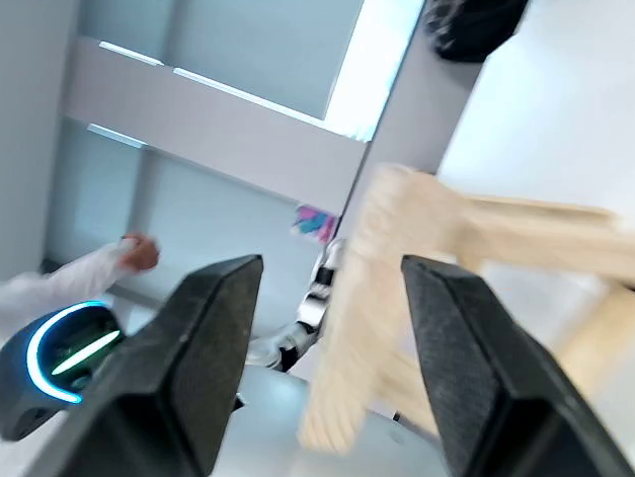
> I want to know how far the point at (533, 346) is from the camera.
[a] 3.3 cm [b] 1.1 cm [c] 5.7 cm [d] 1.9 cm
[c] 5.7 cm
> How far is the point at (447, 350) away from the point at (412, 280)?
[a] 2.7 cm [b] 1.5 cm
[a] 2.7 cm
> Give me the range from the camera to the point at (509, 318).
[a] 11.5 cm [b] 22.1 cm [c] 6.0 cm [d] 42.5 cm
[c] 6.0 cm
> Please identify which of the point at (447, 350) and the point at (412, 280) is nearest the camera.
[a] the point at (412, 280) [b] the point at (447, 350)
[b] the point at (447, 350)
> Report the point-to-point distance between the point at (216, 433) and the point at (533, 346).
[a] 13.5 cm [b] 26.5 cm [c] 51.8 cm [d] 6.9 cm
[d] 6.9 cm
